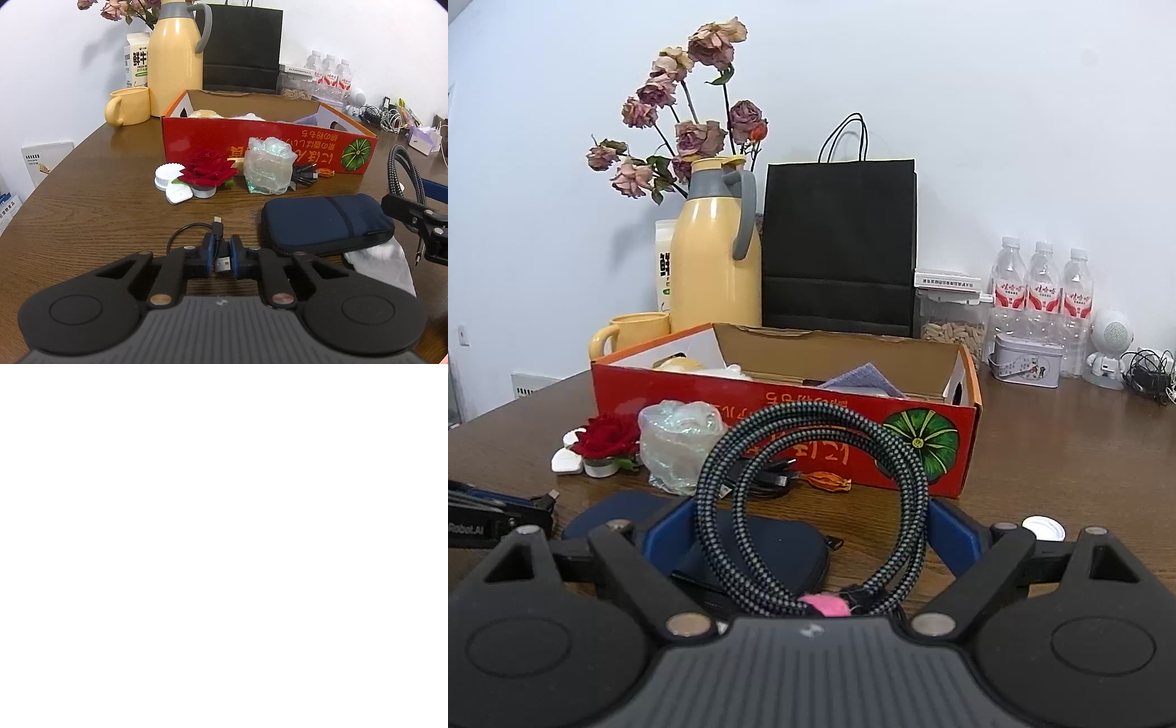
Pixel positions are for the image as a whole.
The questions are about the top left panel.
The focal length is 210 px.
How long would a straight line from the wooden table at (98,212) to the crumpled plastic wrap at (267,168) be?
1. 19.1cm
2. 11.0cm
1. 19.1cm
Of the two, the yellow thermos at (176,56) and the wooden table at (98,212), which is closest to the camera?
1. the yellow thermos
2. the wooden table
2. the wooden table
What is the true 3D distance from the yellow thermos at (176,56) to the red cardboard box at (215,135)?
1. 119.2cm
2. 27.8cm
3. 57.6cm
2. 27.8cm
